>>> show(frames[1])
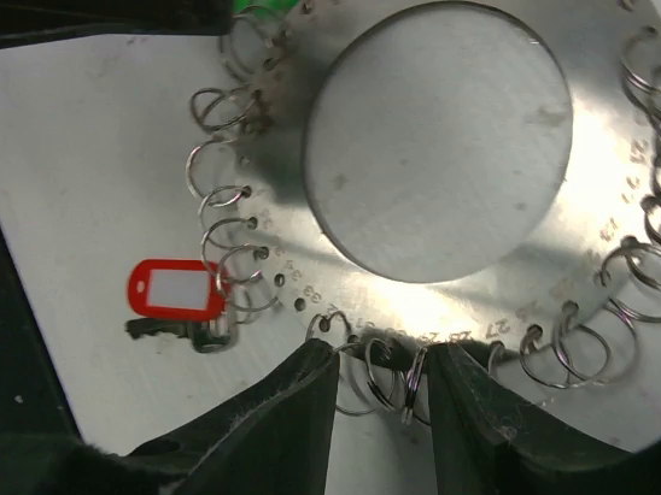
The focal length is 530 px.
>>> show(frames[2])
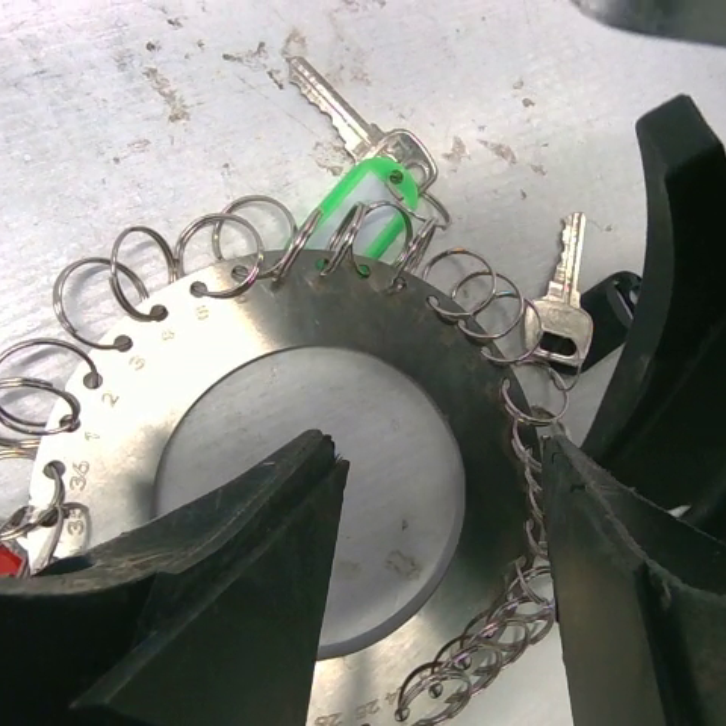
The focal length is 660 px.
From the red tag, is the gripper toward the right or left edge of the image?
right
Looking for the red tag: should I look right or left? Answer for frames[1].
left
